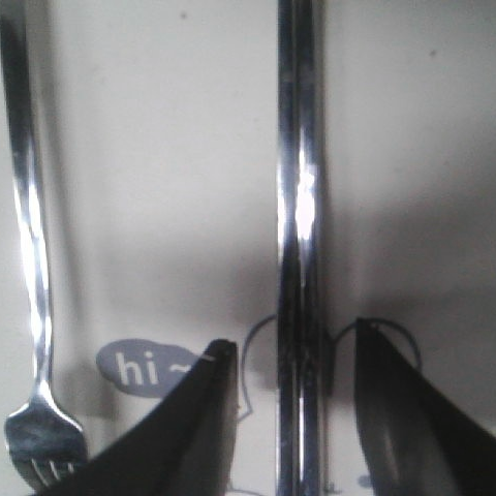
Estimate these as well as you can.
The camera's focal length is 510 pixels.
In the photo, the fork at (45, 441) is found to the left of the gripper.
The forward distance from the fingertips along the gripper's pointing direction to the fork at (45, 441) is 9 mm.
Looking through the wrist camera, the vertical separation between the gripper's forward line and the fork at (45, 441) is 27 mm down.
